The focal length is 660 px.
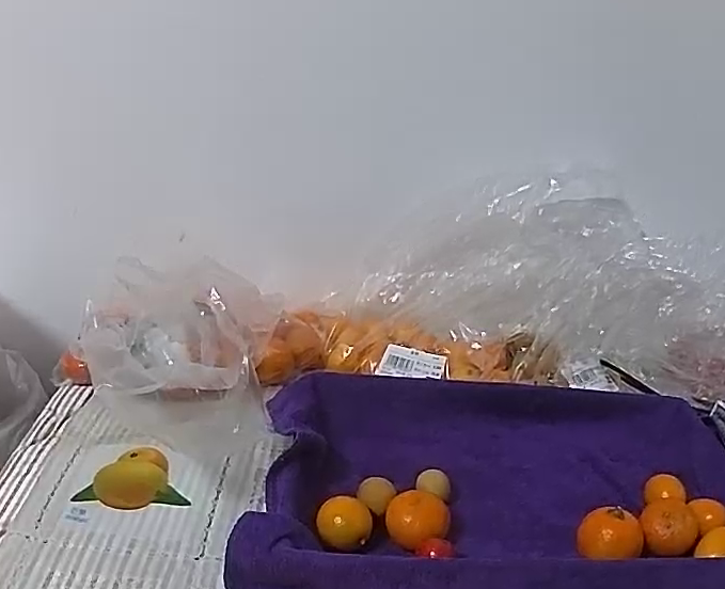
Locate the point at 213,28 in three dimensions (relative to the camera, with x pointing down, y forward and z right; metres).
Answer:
(-0.259, 0.587, -0.148)

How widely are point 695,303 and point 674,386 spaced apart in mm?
111

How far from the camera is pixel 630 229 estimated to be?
62.1 cm

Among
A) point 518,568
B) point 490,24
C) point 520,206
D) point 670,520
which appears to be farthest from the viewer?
point 520,206

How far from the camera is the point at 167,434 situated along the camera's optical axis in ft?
1.632

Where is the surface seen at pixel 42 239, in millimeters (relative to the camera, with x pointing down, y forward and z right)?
(-74, 659, -350)

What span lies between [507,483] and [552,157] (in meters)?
0.328

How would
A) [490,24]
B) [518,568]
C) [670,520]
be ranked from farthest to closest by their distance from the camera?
[490,24]
[670,520]
[518,568]

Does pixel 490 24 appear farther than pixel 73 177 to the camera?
No

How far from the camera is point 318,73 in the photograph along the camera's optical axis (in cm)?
60.1

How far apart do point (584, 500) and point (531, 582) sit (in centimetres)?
12.2

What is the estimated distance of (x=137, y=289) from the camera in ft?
1.480

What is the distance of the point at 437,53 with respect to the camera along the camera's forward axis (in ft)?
1.938

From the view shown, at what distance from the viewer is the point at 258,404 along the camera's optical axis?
1.790ft

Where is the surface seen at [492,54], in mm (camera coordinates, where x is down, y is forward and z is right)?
(-231, 589, 114)

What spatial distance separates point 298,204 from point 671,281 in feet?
1.244

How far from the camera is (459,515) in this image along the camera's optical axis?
420mm

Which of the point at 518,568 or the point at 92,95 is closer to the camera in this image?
the point at 518,568

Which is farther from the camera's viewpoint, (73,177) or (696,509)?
(73,177)

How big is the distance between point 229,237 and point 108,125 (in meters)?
0.175

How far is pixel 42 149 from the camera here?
628 mm

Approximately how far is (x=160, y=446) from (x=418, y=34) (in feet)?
1.390

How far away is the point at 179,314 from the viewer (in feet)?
1.473
